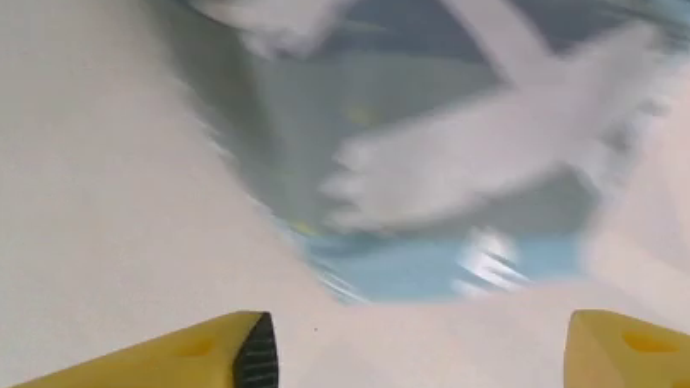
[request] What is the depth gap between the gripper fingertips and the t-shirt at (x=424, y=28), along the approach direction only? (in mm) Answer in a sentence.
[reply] Along the gripper's pointing direction, the t-shirt at (x=424, y=28) lies ahead of the fingertips by 52 millimetres.
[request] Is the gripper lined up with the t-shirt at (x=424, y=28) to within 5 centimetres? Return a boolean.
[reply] True
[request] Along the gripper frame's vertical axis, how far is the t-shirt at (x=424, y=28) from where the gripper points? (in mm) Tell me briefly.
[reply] It's 28 millimetres up in the gripper's frame.
